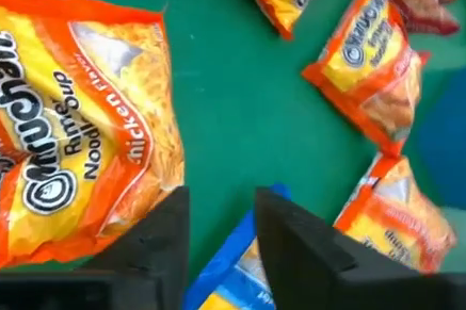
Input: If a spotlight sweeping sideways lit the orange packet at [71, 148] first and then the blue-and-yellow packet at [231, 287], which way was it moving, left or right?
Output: right
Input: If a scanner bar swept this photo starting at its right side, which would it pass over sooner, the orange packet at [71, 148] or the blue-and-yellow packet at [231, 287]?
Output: the blue-and-yellow packet
